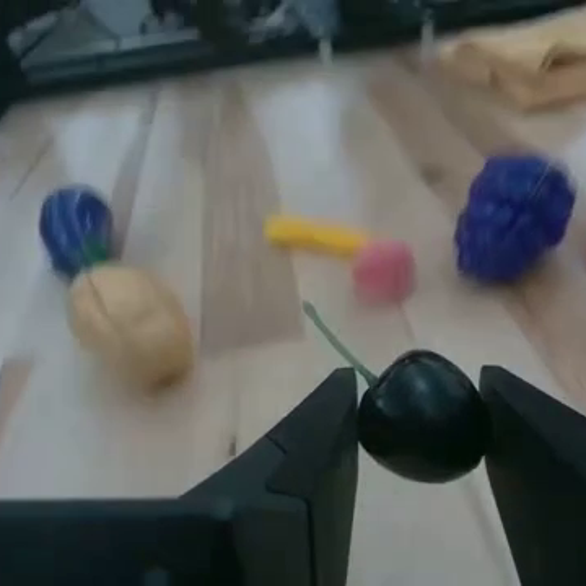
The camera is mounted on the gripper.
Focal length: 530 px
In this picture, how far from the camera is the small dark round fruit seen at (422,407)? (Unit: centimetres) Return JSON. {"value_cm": 9.2}
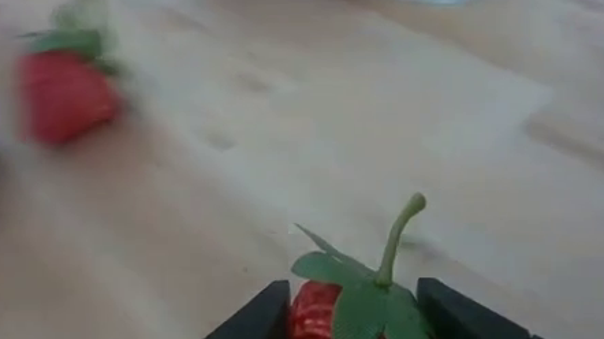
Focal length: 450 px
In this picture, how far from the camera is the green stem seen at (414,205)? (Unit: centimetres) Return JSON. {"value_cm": 11.9}
